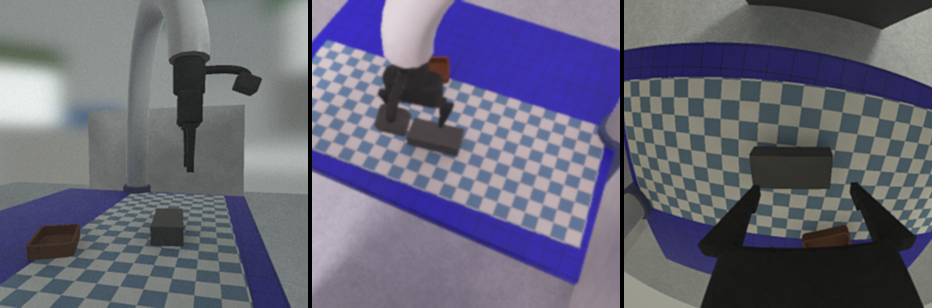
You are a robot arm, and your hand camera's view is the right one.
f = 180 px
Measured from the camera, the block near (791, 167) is 9.4 inches away.
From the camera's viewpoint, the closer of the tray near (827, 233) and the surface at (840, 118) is the surface at (840, 118).
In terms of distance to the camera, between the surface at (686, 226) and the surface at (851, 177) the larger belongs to the surface at (686, 226).
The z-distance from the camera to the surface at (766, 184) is 10.0 inches.
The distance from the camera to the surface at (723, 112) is 9.9 inches.
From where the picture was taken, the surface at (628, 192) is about 12.9 inches away.
